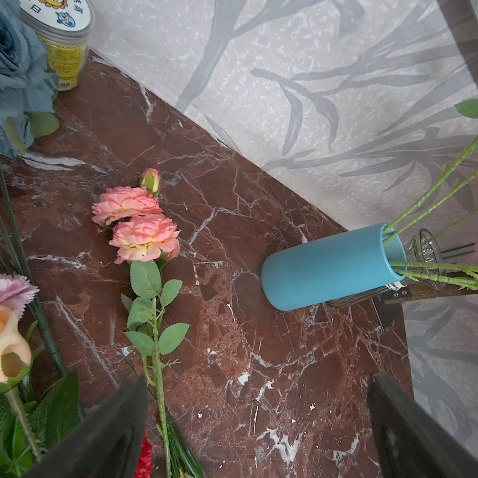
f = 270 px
Dragging the mouse pointer from the blue vase to the jar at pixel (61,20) in this image, which way would it move, left or right?
left
In a top-to-bottom list of what's in the photo, would the jar be placed after the blue vase?
no
Counting the blue vase and the jar, how many lie further right in the image than the jar: none or one?
one
From the camera's view, is it false that the pink flower at pixel (143,236) is to the left of the gripper?
no
If the pink flower at pixel (143,236) switched sides relative to the gripper, would it end up on the camera's left?
no
